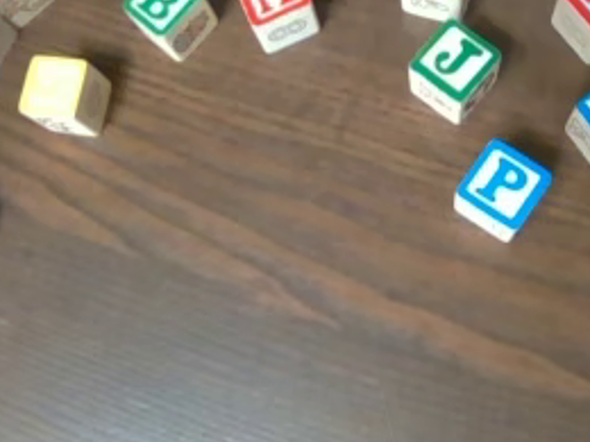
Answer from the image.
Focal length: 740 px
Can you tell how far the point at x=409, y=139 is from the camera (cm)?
34.9
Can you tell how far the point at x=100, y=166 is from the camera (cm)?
37.6
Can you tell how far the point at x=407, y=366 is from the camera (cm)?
33.0
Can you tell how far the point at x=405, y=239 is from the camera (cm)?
34.1
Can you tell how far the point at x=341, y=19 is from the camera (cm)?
36.8
